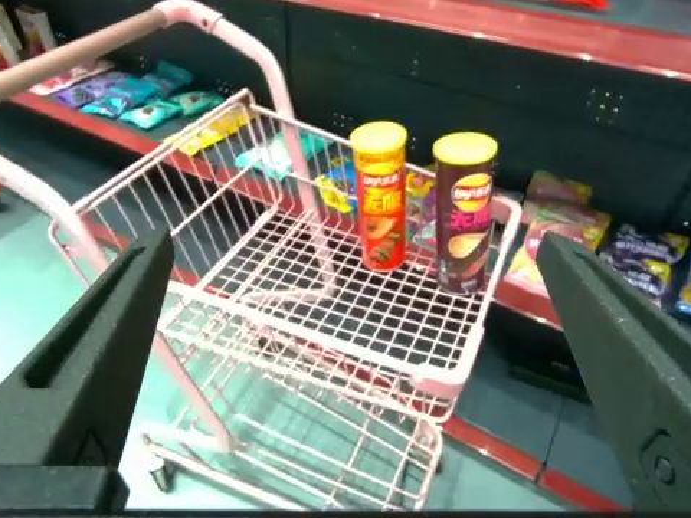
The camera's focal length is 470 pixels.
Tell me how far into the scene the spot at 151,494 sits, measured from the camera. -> About 1.028 metres.
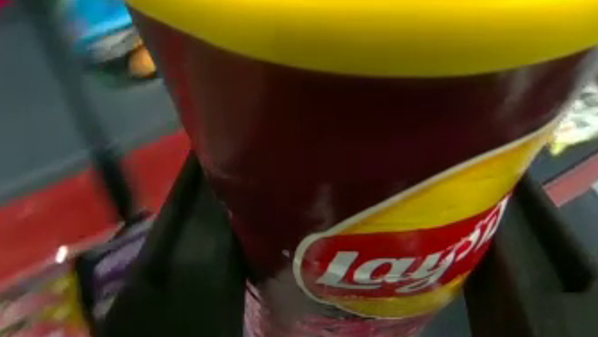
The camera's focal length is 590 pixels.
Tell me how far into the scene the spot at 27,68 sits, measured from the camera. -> About 0.352 metres.
